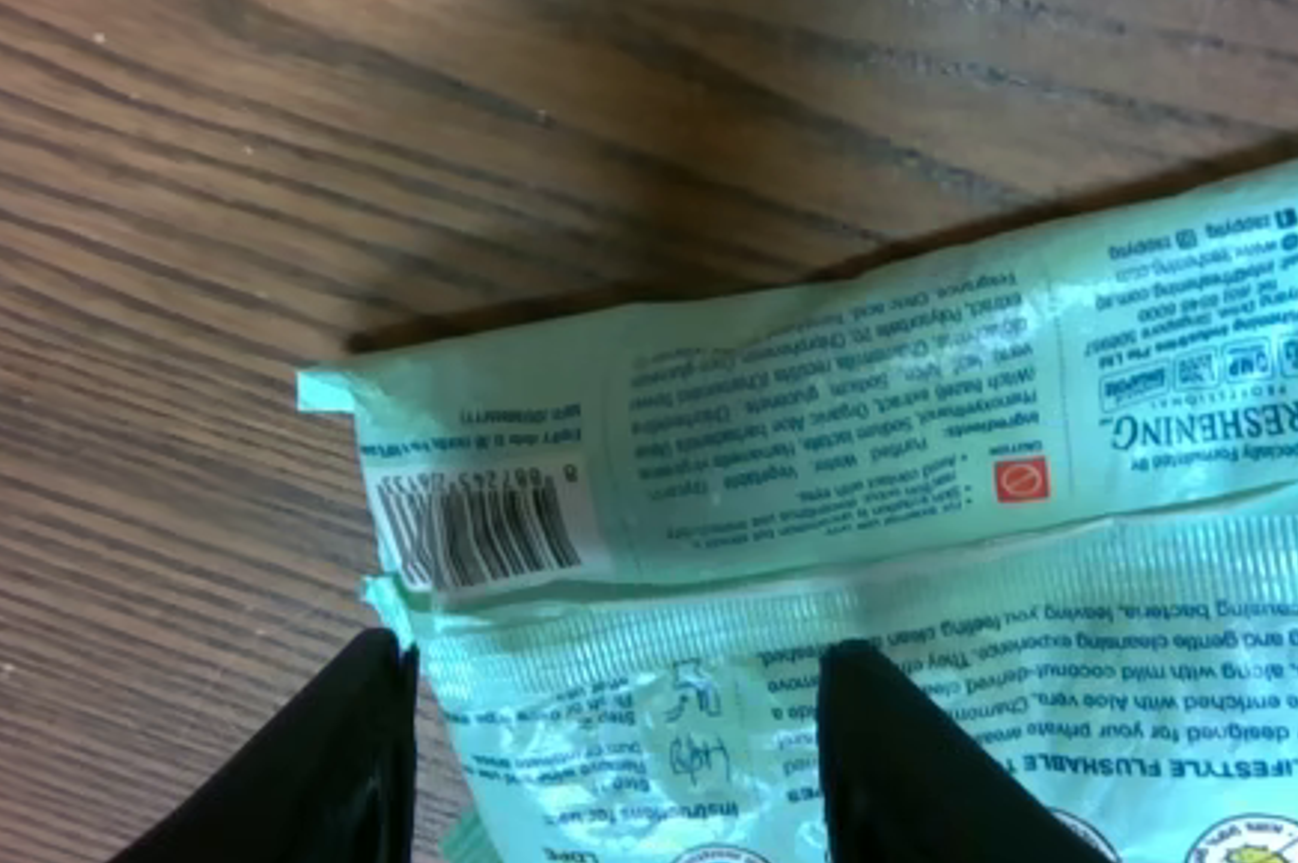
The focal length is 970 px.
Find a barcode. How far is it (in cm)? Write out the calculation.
Position in the image: (477, 525)
Edges: (390, 533), (565, 524)
Size in the image = sqrt((565 - 390)**2 + (533 - 524)**2) = 175 px
Actual size ~ 2.0 cm
Depth = focal length * actual size / size in the image = 970 * 2.0 / 175 = 11.1 cm
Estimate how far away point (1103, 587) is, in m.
0.099
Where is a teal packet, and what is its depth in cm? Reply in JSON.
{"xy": [1085, 456], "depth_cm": 9.8}
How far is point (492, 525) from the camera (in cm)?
10.6
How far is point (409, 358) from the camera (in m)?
0.112
